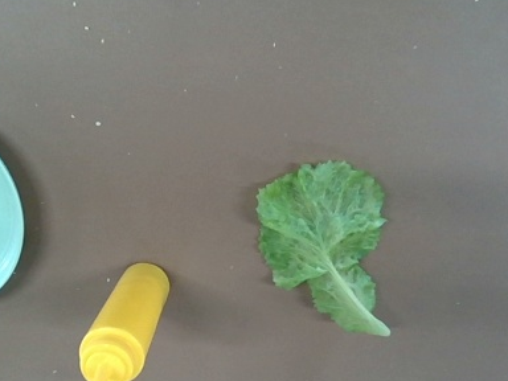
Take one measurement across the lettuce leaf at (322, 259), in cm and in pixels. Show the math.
Physical size ≈ 13.7 cm
Opposite edges: (319, 164), (324, 313)
Size in pixels = sqrt((324 - 319)^2 + (313 - 164)^2) = 149 px
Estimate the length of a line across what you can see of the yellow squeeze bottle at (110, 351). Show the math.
Physical size ≈ 4.8 cm
Opposite edges: (79, 348), (145, 355)
Size in pixels = sqrt((145 - 79)^2 + (355 - 348)^2) = 66 px
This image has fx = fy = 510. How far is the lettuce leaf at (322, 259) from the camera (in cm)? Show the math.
Depth = focal length * physical size / size in pixels = 510 * 13.7 / 149 = 46.9 cm
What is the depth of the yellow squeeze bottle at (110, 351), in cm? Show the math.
Depth = focal length * physical size / size in pixels = 510 * 4.8 / 66 = 37.1 cm
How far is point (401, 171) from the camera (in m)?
0.447
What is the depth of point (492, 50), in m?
0.409
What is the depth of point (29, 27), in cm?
42.1
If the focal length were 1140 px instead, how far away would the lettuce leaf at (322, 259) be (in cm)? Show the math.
Depth = focal length * physical size / size in pixels = 1140 * 13.7 / 149 = 104.8 cm
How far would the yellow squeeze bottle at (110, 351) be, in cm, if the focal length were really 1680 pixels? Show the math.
Depth = focal length * physical size / size in pixels = 1680 * 4.8 / 66 = 122.2 cm
